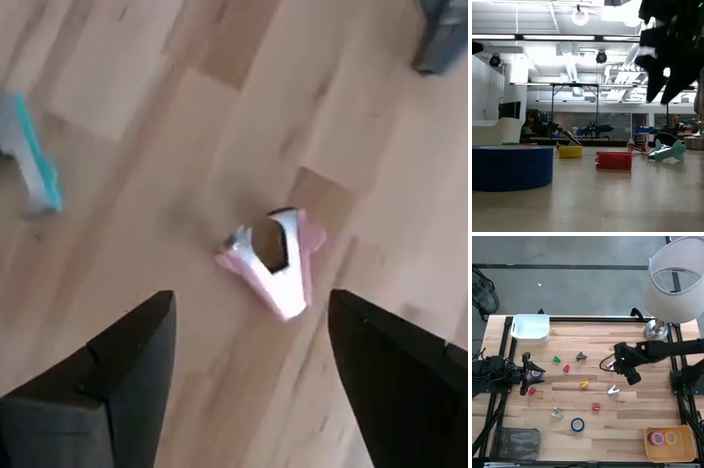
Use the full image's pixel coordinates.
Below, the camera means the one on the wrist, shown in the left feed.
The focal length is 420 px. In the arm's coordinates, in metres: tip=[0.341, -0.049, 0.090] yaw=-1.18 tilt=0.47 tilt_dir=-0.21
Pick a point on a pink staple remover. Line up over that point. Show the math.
Pink staple remover: pixel (287, 291)
Spot straight below the gripper: (183, 275)
Gap right in the image ~ 0.053 m
Gap up in the image ~ -0.009 m
Image right, in the arm's axes = (cos(yaw), sin(yaw)) = (cos(-1.18), sin(-1.18)) = (0.381, -0.925)
Image up, in the arm's axes = (-sin(yaw), cos(yaw)) = (0.925, 0.381)
Move = gap right * image right + gap up * image up = 0.053 * (0.381, -0.925) + (-0.009) * (0.925, 0.381) = (0.012, -0.052) m
Goal = tip + move = (0.341, -0.049) + (0.012, -0.052) = (0.353, -0.101) m
Distance to move = sqrt(0.012**2 + (-0.052)**2) = 0.053 m
Lined up before moving (within 0.02 m)? 0.053 >= 0.02, so no
